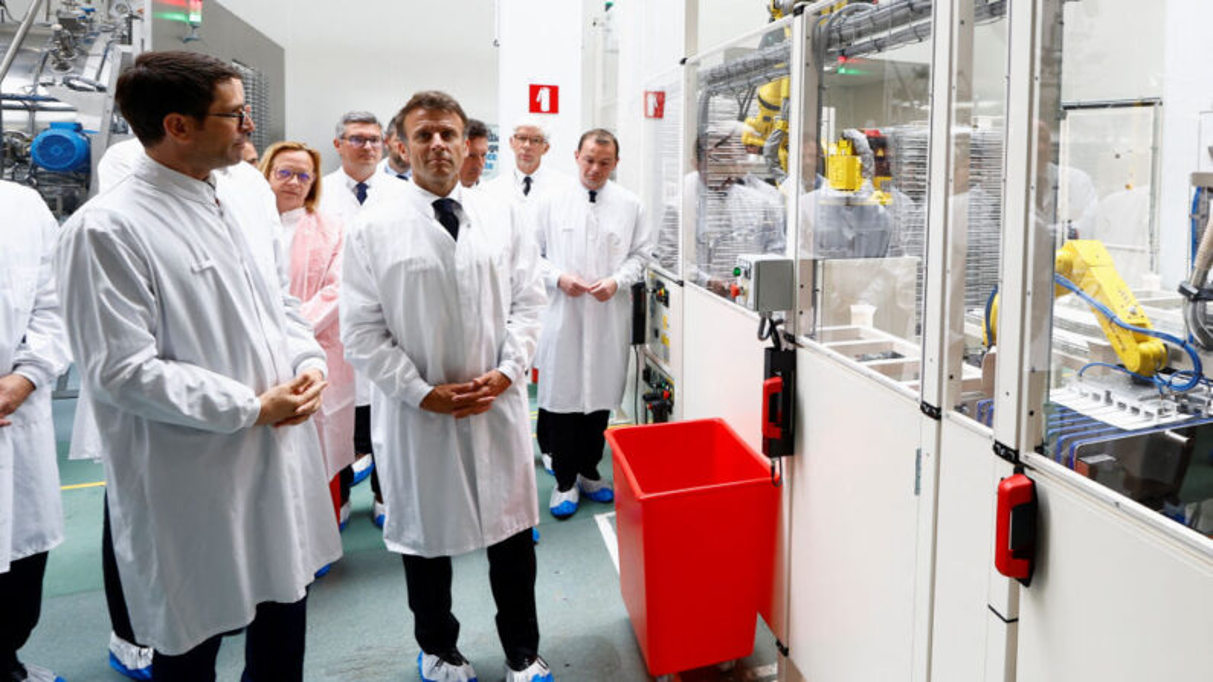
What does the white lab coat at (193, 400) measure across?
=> 0.53 meters.
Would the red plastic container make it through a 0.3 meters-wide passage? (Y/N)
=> N.
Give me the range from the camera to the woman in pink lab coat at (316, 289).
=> 3.54 meters.
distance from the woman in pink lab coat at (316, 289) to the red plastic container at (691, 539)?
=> 1.75 meters.
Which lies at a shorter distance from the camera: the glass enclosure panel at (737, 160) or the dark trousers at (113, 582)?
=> The dark trousers.
